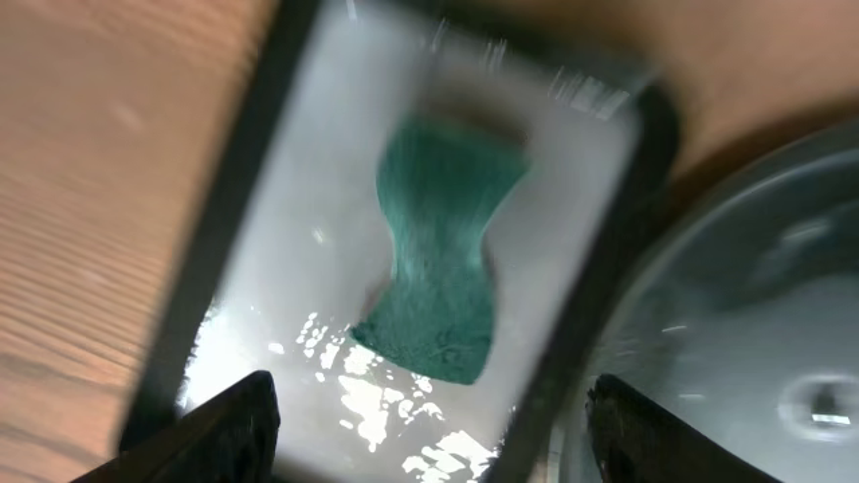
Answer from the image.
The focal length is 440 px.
Query: How far ahead of the fingertips, in the direction they point, is the wet grey rectangular tray at (287, 259)? No need to be exact.
Result: Around 135 millimetres.
Query: Test item: indicate whether the wet grey rectangular tray at (287, 259) is located left or right of the gripper.
Result: Left.
Query: Is the gripper lined up with the green sponge at (451, 169) to within 40 millimetres?
Result: Yes.
Query: How far should I advance the hand so its fingertips are level with the green sponge at (451, 169)? No need to be exact.
Result: Around 119 millimetres.
